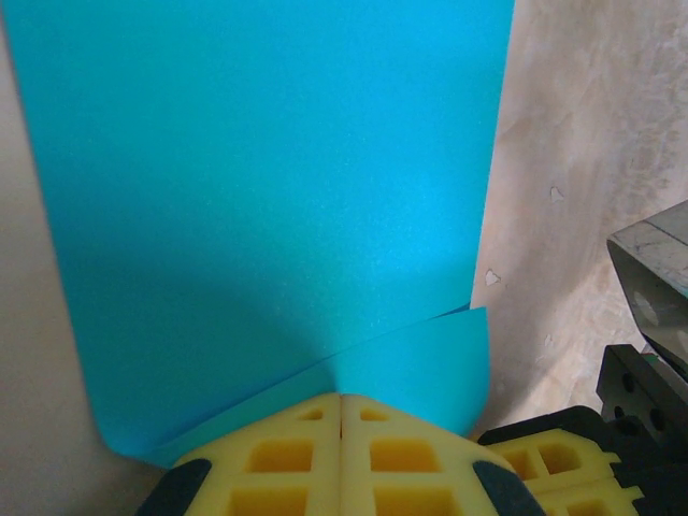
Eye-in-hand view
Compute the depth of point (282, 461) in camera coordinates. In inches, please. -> 2.9 inches
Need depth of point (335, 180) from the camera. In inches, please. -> 3.3 inches
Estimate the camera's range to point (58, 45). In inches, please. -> 1.9 inches
